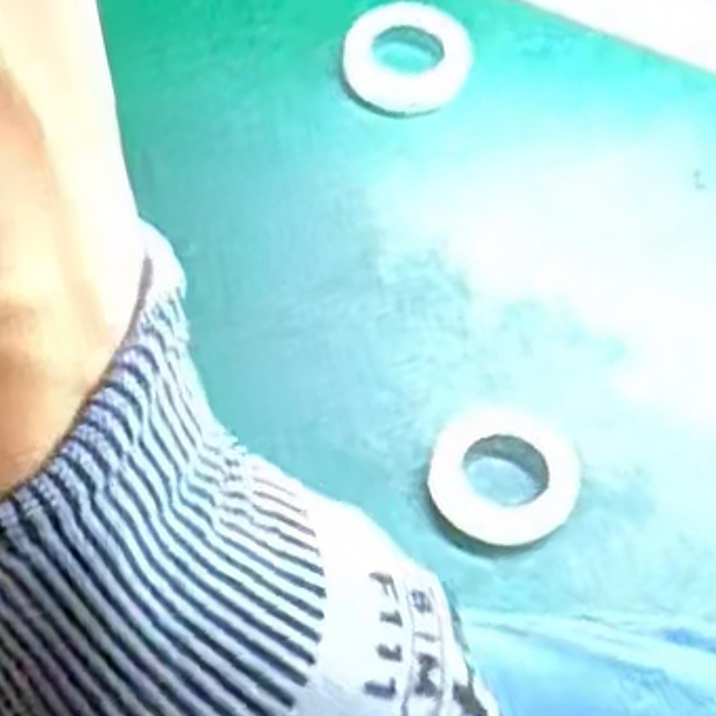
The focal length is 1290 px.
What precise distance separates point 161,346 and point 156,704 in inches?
2.24

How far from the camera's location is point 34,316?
0.17 metres

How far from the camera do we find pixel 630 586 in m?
0.53

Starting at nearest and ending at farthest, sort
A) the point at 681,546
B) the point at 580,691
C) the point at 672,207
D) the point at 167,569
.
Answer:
the point at 167,569, the point at 580,691, the point at 681,546, the point at 672,207

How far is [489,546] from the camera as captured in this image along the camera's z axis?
0.54 meters

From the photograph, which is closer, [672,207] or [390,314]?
[390,314]

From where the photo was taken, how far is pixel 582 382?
586mm

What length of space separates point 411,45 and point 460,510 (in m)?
0.25

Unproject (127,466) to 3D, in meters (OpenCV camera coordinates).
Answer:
(-0.034, 0.016, 0.189)

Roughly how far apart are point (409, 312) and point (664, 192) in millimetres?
145

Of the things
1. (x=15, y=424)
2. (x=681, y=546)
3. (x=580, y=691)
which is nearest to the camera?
(x=15, y=424)

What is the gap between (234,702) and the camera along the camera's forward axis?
0.674 feet

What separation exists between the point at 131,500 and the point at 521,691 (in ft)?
0.73

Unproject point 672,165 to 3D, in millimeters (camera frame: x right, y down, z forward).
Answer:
(147, -89, 658)

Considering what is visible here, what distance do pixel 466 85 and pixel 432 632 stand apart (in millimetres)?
467

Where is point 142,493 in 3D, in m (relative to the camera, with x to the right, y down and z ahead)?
(-0.033, 0.021, 0.195)

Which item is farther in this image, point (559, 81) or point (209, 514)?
point (559, 81)

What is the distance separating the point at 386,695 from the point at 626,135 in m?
0.48

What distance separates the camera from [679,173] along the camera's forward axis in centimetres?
65.5

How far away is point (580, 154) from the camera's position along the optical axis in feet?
2.14

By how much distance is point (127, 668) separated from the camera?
0.20m

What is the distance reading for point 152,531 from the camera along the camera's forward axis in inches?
7.82

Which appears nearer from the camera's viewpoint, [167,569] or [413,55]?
[167,569]
